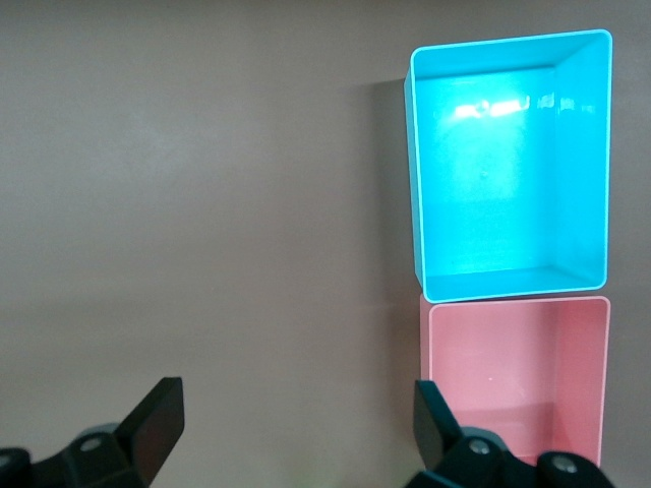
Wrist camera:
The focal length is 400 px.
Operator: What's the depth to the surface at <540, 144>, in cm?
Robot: approx. 58.2 cm
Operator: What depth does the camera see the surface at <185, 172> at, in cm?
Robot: approx. 59.5 cm
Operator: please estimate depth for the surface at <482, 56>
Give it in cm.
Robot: approx. 50.9 cm
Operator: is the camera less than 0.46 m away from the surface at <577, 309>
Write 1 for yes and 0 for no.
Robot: 0
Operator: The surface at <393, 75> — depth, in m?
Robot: approx. 0.569 m
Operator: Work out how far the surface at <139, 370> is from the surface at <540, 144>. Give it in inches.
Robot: approx. 28.6 in
